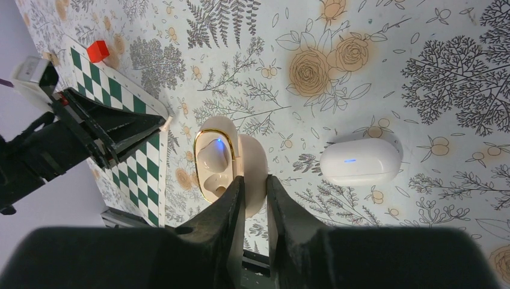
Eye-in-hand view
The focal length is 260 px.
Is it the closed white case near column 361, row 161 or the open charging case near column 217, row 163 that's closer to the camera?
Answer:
The open charging case.
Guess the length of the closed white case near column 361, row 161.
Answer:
0.066 meters.
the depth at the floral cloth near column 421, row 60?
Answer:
0.181 meters.
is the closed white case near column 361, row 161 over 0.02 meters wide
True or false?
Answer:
True.
